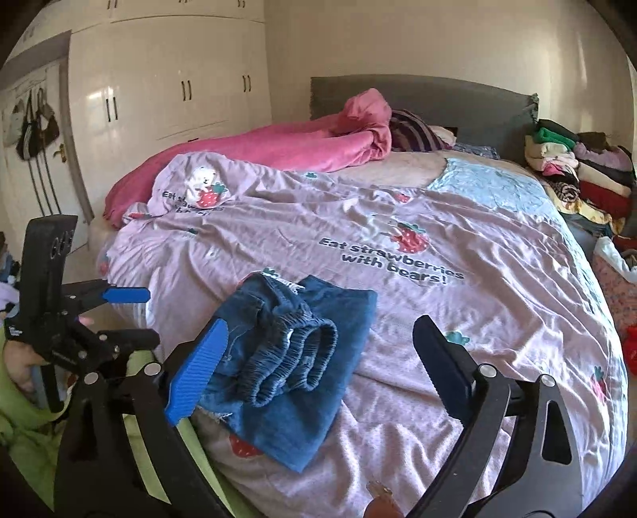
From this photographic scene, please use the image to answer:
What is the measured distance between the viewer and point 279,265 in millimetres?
419

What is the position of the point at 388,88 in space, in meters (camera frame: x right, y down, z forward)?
(0.617, -1.449, 1.727)

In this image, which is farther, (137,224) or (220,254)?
(137,224)

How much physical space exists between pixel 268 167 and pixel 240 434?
0.734 meters

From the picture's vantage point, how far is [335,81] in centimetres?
194.3

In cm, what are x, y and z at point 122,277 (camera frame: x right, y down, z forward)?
(-44.3, 5.3, 42.4)

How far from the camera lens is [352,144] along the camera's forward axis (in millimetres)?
1028

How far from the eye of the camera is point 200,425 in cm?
22.1

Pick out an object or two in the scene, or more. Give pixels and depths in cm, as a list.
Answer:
- pants (291, 359): 22.6 cm

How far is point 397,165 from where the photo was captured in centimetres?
104.4

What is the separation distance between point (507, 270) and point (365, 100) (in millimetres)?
1199

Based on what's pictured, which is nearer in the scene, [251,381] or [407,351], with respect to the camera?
[251,381]

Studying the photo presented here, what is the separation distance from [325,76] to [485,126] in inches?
62.48

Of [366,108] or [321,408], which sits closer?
[321,408]

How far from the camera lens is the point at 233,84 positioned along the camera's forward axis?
2.131 m

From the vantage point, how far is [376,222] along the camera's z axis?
1.698ft

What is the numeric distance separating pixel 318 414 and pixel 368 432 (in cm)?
5.2

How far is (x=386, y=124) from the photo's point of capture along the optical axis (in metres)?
1.220
